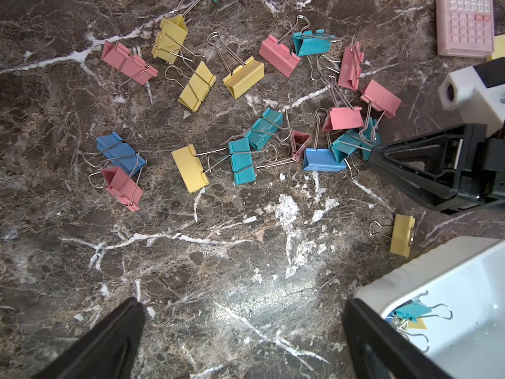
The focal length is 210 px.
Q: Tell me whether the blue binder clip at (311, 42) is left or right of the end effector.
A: Right
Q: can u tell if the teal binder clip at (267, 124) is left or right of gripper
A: Right
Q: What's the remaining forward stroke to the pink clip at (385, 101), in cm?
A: 24.0 cm
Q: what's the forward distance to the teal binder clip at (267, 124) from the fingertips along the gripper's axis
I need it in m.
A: 0.212 m
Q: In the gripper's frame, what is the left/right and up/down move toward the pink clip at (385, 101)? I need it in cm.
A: Right: 19.1 cm / up: 5.7 cm
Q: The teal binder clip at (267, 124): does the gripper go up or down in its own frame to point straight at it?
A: Up
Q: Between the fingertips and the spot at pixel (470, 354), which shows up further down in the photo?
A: The spot at pixel (470, 354)
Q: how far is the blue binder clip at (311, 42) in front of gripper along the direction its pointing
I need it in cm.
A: 26.2 cm
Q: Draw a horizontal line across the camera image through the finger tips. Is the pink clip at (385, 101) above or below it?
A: Above
